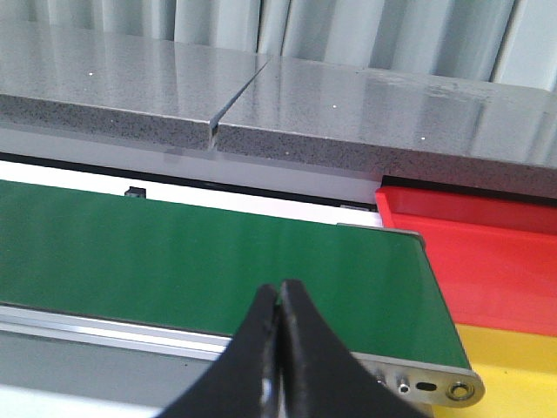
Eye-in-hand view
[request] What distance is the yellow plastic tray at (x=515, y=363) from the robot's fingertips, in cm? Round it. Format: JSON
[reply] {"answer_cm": 31}
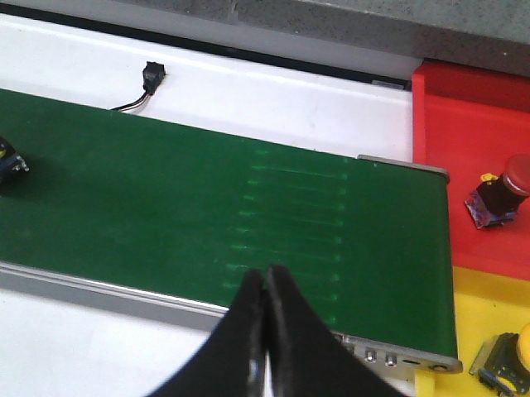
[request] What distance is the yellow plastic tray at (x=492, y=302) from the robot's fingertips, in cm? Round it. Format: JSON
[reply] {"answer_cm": 32}
